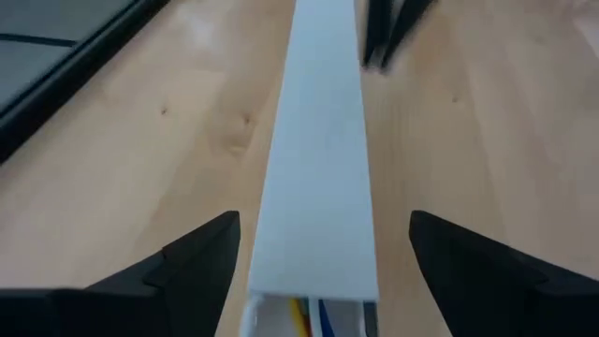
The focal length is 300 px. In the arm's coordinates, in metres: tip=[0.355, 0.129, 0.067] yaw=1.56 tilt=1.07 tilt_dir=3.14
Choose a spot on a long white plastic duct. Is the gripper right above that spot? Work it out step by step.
Long white plastic duct: at (318, 178)
Where the gripper would land: (328, 238)
Error right in the picture: about -0.003 m
Error up in the picture: about 0.027 m
Picture right, in the arm's axes = (cos(yaw), sin(yaw)) = (cos(1.56), sin(1.56)) = (0.011, 1.000)
Picture up, in the arm's axes = (-sin(yaw), cos(yaw)) = (-1.000, 0.011)
Move = error right * picture right + error up * picture up = -0.003 * (0.011, 1.000) + 0.027 * (-1.000, 0.011) = (-0.027, -0.003) m
Goal = tip + move = (0.355, 0.129) + (-0.027, -0.003) = (0.328, 0.126) m
Distance to move = sqrt((-0.027)^2 + (-0.003)^2) = 0.027 m
Lined up (within 0.02 m)? 0.027 >= 0.02, so no
